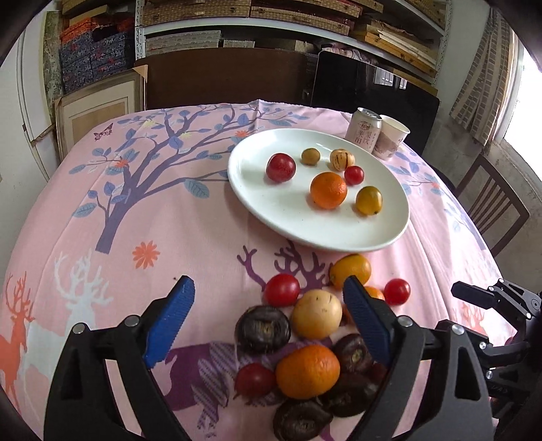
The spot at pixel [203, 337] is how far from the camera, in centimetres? I'd estimate 14.9 centimetres.
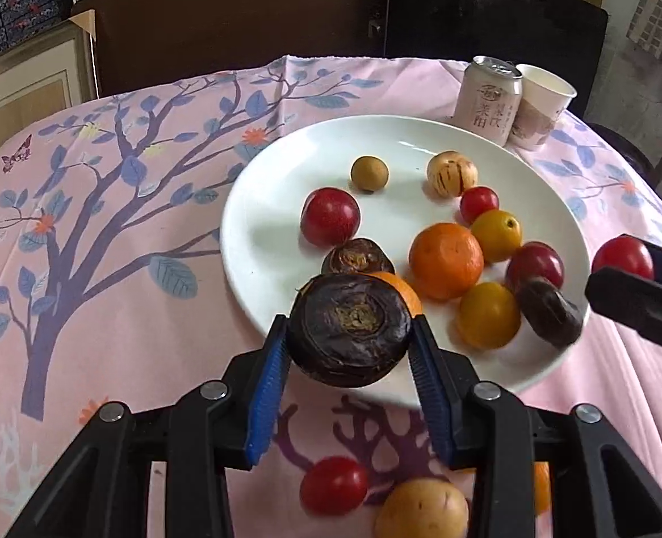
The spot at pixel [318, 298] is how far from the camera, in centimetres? I'd estimate 11.2 centimetres.
